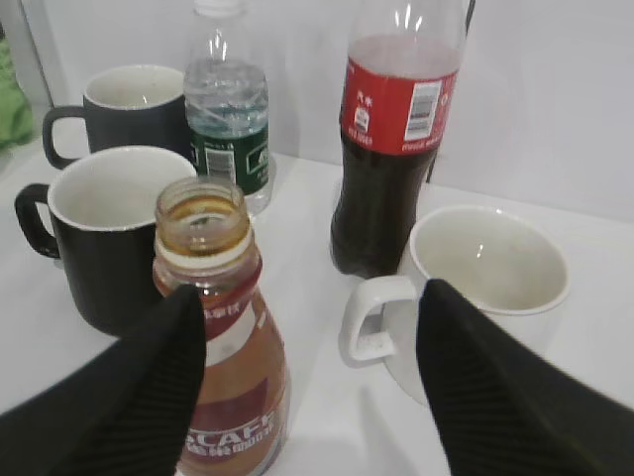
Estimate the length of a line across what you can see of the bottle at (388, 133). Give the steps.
Actual size ≈ 5.5 cm
Edges: (341, 125), (439, 143)
Size in pixels = √((439 − 341)² + (143 − 125)²) = 100 px
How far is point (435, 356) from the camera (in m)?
0.106
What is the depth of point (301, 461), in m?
0.226
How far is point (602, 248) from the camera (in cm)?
36.0
